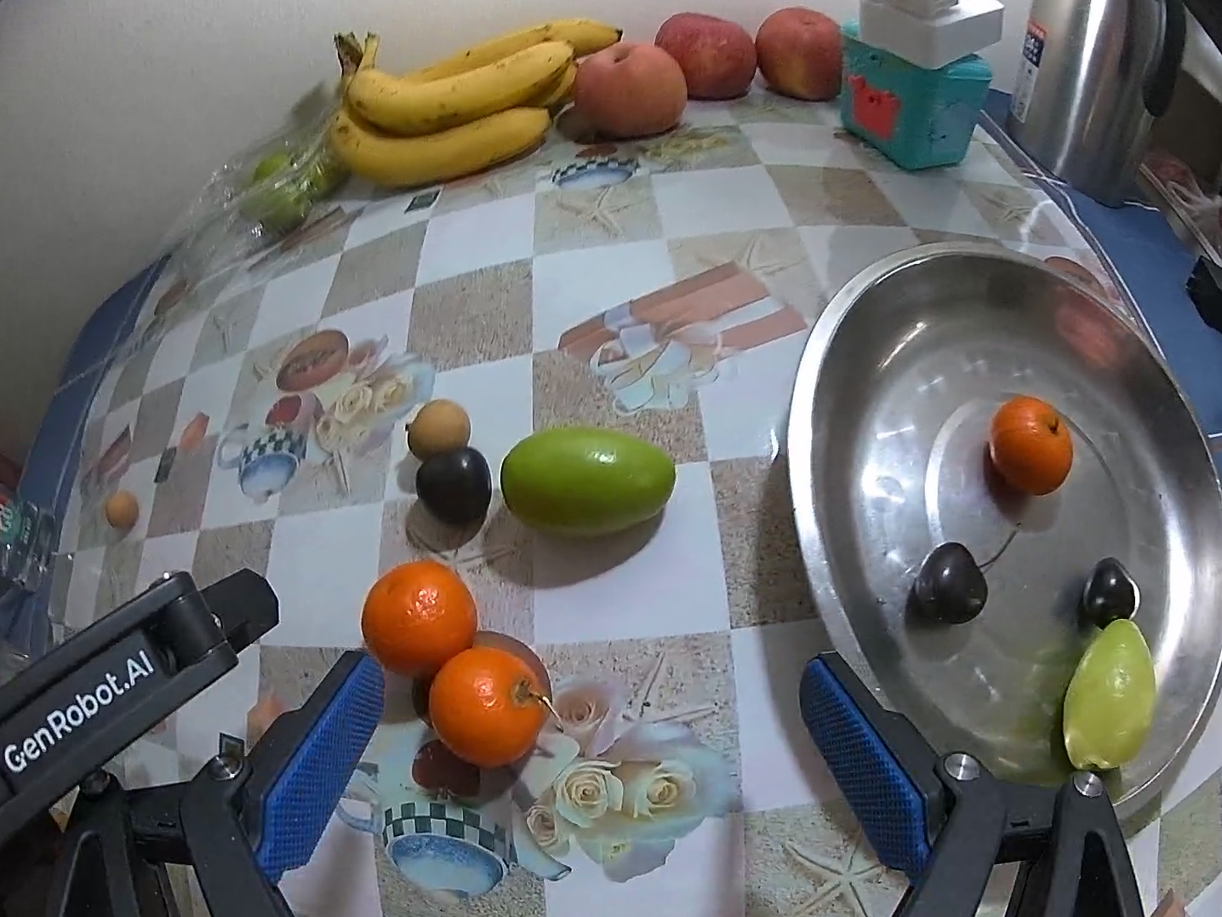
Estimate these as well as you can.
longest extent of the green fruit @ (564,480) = 2.2 inches
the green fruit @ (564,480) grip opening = 1.4 inches
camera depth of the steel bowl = 7.2 inches
